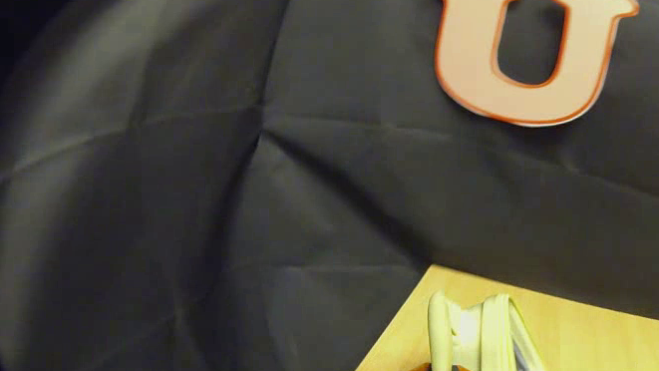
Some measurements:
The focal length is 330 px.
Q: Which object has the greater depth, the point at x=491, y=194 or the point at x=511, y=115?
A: The point at x=491, y=194
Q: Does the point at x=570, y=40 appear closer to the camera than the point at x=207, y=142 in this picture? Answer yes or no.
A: Yes
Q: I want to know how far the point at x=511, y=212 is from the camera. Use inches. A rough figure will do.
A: 20 inches
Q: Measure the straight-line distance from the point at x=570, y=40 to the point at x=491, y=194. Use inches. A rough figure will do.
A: 14 inches
